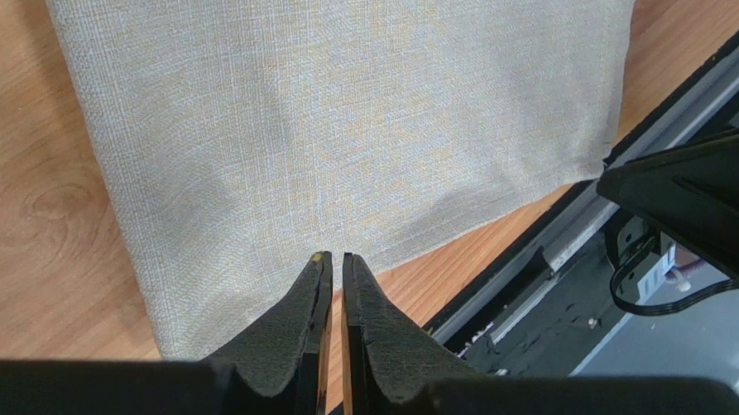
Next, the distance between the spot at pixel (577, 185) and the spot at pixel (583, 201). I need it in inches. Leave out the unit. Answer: 0.7
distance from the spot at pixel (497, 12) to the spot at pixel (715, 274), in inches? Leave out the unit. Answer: 14.8
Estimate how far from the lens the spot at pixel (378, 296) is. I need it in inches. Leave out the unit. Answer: 4.4
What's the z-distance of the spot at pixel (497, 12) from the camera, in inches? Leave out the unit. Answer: 8.7
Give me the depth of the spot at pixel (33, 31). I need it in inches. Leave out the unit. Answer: 5.1
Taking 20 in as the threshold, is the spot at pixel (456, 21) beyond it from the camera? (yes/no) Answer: No
